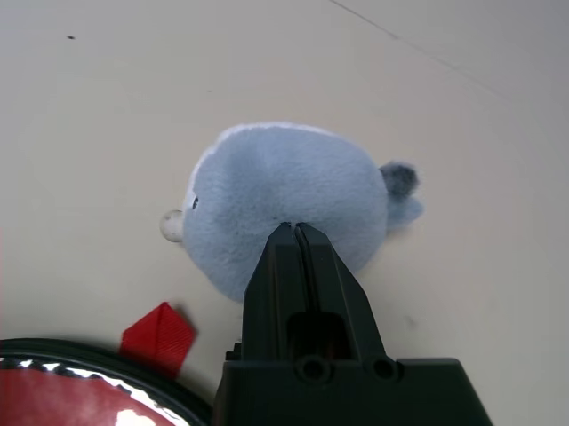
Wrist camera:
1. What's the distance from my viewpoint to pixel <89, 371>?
Roughly 13.4 centimetres.
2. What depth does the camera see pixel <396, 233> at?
Estimated at 18.9 centimetres.
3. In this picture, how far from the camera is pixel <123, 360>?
I'd estimate 14.1 centimetres.
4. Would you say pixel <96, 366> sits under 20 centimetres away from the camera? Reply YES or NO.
YES.
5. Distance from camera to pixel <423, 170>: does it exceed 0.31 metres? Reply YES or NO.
NO.
